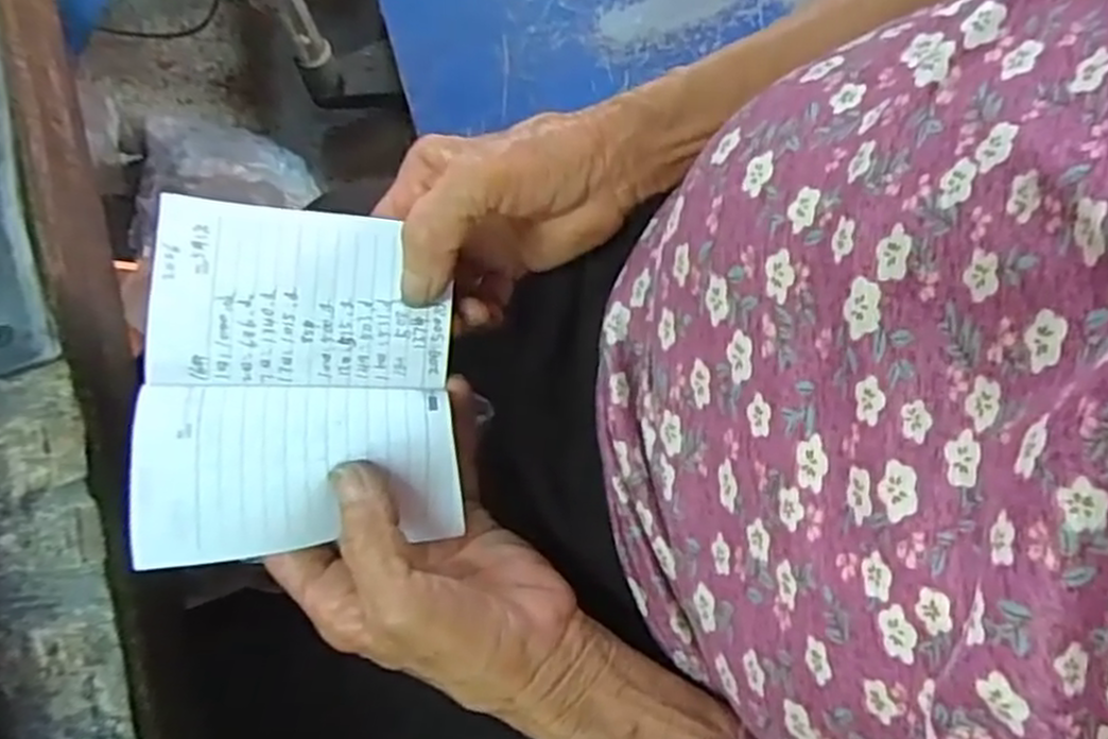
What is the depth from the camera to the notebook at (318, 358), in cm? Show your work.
Edges: (246, 204), (246, 561)
Real size parallel to the image plane ≈ 13.0 cm
Size in pixels = 561 − 204 = 357 px
Focal length ≈ 790 px
Depth = focal length × real size ÷ size in pixels = 790 × 13.0 ÷ 357 = 28.8 cm
